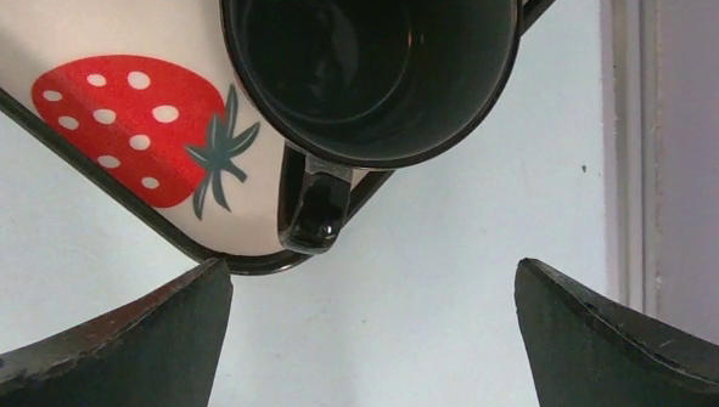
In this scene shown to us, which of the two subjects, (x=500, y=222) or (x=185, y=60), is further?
(x=500, y=222)

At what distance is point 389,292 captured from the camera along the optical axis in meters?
0.27

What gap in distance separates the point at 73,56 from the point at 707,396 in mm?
229

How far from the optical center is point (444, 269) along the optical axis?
274 mm

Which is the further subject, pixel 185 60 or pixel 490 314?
pixel 490 314

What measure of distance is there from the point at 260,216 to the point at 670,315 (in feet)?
1.00

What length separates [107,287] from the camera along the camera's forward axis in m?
0.23

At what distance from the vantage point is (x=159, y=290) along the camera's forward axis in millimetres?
116

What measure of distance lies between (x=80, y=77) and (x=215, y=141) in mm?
57

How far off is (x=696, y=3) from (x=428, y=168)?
19.0 centimetres

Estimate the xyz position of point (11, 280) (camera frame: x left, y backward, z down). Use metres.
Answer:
(0.146, -0.221, 0.032)

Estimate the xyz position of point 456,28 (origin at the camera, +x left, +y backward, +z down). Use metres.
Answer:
(-0.035, -0.188, -0.063)

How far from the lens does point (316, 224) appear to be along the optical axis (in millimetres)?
167

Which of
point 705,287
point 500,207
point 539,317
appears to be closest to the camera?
point 539,317

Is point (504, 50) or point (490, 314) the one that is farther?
point (490, 314)

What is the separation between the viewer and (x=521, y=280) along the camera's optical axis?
0.14 meters

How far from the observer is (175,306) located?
0.11 metres

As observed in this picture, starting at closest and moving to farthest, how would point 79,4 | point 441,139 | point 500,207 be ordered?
1. point 441,139
2. point 79,4
3. point 500,207

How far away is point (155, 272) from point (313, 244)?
10.1cm

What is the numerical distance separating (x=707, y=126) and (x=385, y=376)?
0.787 feet

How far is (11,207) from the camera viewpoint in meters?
0.22

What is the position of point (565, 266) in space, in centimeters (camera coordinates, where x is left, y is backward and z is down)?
(-11.7, -29.3, 3.6)

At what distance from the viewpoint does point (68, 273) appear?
227 mm
